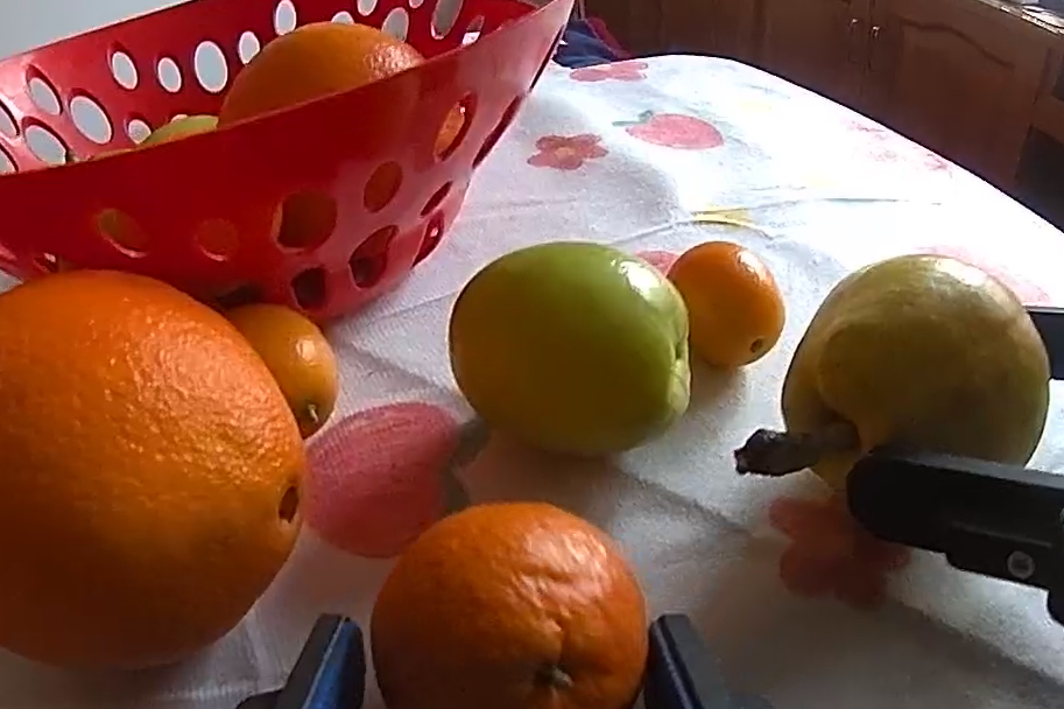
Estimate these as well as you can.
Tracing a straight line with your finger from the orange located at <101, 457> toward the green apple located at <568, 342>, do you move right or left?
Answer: right
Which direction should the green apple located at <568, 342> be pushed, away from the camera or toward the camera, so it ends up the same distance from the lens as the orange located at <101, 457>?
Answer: toward the camera
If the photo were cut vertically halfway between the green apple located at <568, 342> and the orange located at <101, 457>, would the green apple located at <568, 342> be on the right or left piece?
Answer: right
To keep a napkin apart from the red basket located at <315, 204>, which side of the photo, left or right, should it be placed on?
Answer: right
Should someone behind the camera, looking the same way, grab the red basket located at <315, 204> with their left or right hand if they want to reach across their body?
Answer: right
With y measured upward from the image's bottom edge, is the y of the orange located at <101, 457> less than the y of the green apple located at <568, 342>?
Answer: yes
